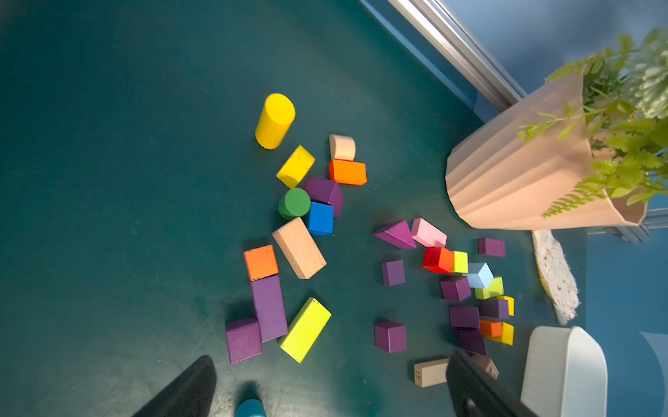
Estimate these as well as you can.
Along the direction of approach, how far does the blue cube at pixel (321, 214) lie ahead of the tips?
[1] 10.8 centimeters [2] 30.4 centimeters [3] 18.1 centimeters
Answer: 3
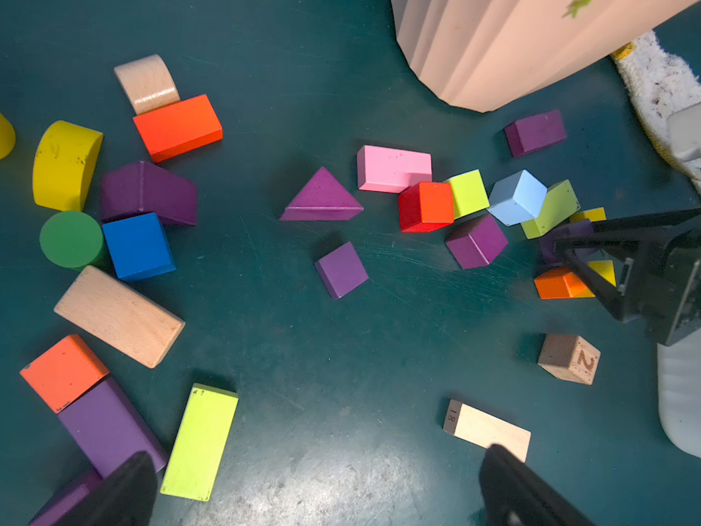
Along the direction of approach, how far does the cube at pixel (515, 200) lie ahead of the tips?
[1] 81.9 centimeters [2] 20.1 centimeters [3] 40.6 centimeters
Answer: 2
